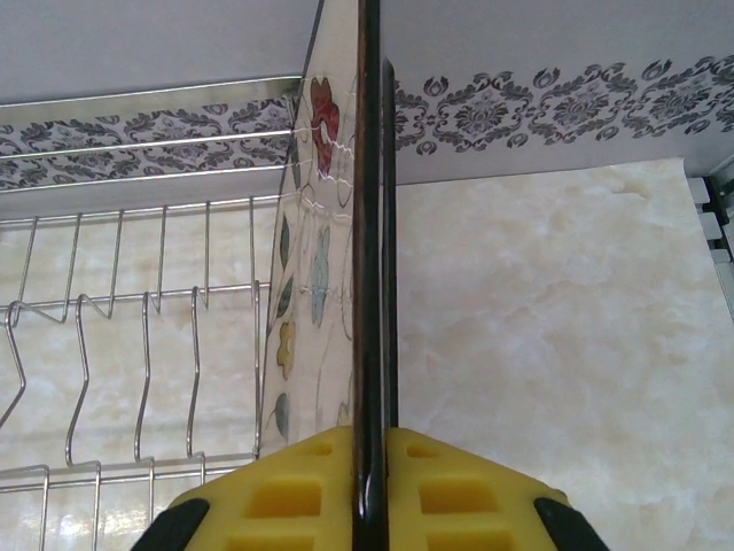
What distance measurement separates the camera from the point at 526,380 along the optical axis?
291 mm

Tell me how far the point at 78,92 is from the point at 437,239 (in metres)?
0.227

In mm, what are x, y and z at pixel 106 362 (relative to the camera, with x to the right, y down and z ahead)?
(-175, 55, 300)

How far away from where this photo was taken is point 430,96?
250 millimetres

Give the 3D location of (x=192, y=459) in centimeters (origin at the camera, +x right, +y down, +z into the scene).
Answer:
(-11.0, 11.2, 28.1)

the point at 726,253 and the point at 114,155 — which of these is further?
the point at 726,253

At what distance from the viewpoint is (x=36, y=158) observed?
0.884 feet

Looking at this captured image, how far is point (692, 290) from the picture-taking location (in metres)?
0.305

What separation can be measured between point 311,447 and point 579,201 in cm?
30.8

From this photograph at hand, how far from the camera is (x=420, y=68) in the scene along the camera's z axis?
0.751ft

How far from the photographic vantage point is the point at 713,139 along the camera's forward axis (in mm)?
309

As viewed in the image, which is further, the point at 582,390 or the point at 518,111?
the point at 582,390

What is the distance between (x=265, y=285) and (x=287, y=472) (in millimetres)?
249

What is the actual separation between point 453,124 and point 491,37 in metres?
0.065

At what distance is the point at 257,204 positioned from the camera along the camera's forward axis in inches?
12.87

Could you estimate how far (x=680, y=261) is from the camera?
1.023ft

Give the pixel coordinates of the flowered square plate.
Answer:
(312, 288)

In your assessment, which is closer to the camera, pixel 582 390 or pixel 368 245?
pixel 368 245
